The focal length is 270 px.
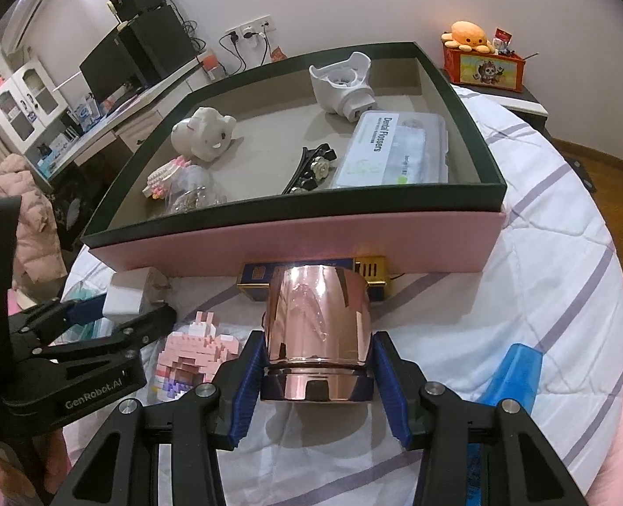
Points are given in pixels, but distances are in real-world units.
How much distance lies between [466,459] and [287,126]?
276 millimetres

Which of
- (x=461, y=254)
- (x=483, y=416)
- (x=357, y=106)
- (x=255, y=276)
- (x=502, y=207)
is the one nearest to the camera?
(x=483, y=416)

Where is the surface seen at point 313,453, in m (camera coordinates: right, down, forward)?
(0.001, 0.089, 0.097)

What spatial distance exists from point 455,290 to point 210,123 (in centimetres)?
24.5

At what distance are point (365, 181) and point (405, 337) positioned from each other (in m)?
0.078

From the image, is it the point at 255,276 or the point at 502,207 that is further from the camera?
the point at 255,276

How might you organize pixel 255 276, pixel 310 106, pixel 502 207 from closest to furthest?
pixel 502 207 < pixel 255 276 < pixel 310 106

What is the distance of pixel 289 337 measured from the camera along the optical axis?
0.097m

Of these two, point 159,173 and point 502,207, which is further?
point 159,173

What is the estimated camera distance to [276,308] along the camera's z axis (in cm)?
10.8

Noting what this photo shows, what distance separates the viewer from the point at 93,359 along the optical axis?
9.3 cm

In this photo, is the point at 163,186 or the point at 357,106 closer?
the point at 357,106

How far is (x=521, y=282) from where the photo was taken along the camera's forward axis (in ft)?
0.360

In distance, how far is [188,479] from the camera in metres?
0.039

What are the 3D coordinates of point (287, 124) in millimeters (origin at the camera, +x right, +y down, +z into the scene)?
(-24, -130, 251)

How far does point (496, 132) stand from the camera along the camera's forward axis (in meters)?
0.174

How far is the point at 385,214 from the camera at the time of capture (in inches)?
4.03

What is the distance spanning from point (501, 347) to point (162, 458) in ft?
0.639

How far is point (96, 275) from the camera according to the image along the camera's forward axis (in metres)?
0.223

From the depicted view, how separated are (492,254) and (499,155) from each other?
0.310 feet

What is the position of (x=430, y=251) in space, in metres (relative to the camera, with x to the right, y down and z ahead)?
(0.054, -0.001, 0.116)

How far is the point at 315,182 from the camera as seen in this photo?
0.573 feet

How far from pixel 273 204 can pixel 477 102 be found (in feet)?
0.809
